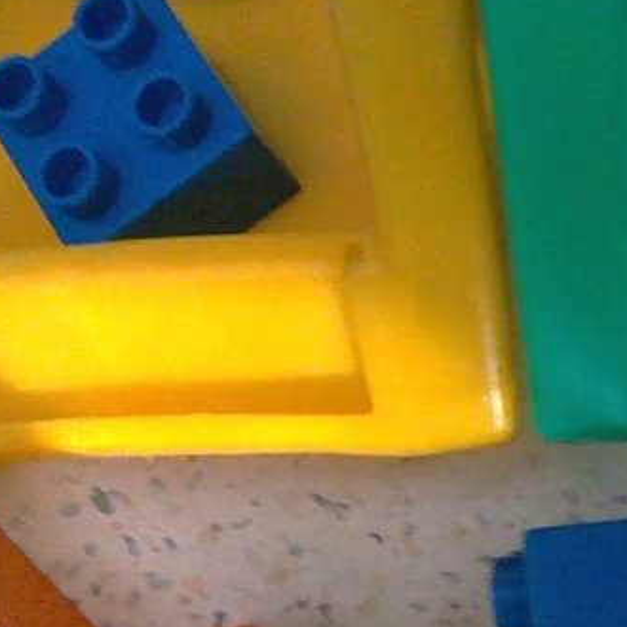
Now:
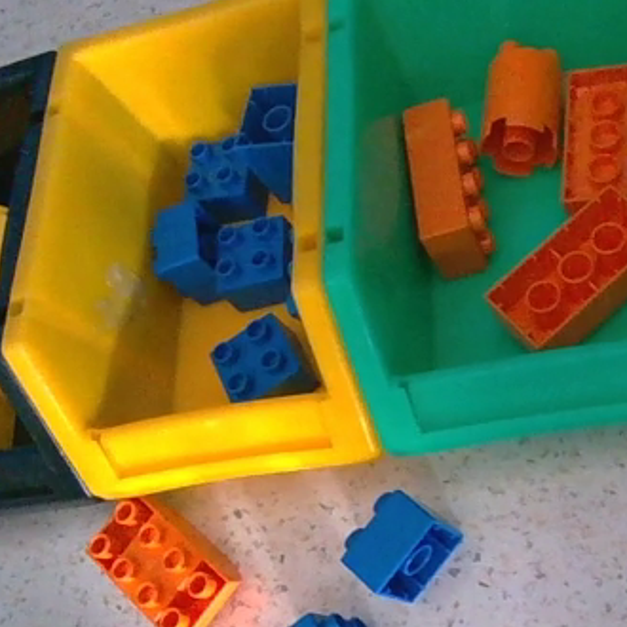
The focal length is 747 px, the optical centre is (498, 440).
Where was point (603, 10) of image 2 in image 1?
out of view
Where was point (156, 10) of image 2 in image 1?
out of view
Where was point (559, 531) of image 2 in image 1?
out of view
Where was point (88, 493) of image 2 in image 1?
out of view
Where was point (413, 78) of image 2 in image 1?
out of view
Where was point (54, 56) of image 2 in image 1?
out of view
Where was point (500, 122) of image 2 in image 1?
out of view
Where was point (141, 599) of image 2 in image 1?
out of view
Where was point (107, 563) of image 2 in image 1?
out of view
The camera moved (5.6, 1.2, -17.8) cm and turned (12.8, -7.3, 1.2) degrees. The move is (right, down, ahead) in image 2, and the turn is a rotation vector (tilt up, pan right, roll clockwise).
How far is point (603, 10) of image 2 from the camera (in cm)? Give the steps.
Same point in image 1: out of view, so can't triangulate
Depth ~ 28.3 cm
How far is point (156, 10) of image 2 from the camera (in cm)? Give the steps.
Same point in image 1: out of view, so can't triangulate
Depth ~ 41.9 cm
